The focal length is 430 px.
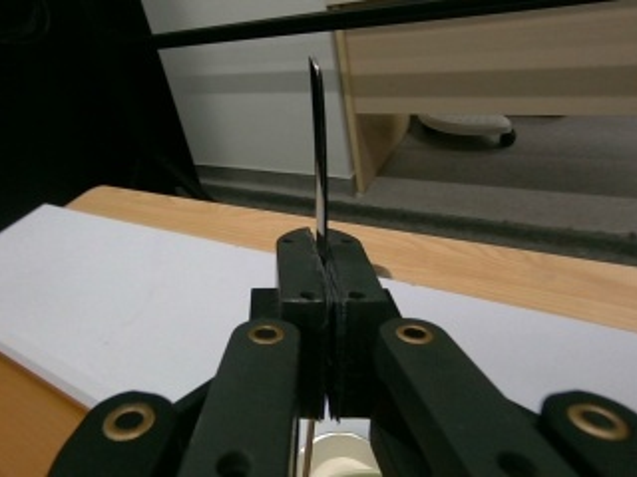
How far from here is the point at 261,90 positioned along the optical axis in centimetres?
152.7

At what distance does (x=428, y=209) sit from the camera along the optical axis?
1.507m

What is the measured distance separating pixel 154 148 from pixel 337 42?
72.4 cm

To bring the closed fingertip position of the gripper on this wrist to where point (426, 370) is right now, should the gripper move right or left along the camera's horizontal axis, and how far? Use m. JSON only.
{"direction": "right", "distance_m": 0.017}

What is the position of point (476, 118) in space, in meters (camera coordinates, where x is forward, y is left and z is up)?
(1.761, -0.616, 0.474)

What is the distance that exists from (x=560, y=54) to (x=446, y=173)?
0.609m

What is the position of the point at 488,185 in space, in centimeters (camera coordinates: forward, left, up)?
(156.4, -58.7, 18.4)

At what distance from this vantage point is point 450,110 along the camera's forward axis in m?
1.322

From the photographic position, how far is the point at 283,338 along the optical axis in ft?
0.226

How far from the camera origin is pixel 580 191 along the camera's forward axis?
1456 millimetres

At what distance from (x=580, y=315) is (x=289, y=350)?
0.366 m

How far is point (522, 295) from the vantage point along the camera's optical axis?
1.269 ft

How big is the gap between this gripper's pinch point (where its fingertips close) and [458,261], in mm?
346

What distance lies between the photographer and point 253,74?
1503 mm

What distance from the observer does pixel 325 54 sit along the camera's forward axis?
1.344 metres

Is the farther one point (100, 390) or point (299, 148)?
point (299, 148)

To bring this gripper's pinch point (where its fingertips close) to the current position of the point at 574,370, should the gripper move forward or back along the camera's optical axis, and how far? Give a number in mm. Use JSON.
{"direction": "forward", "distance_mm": 189}

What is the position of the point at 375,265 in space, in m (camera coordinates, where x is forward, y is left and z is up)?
(0.439, -0.055, -0.027)

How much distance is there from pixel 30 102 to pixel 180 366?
4.169 feet

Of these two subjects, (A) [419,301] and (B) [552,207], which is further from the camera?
(B) [552,207]

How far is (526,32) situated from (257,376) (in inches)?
50.72

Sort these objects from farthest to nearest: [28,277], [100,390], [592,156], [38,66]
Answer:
[592,156], [38,66], [28,277], [100,390]

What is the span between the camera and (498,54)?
1.172 m

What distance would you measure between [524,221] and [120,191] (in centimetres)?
117.7

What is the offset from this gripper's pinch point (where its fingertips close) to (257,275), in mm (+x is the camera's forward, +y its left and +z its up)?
(321, 60, -29)

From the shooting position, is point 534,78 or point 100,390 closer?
point 100,390

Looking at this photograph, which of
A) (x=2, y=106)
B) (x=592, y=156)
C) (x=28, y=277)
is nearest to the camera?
(x=28, y=277)
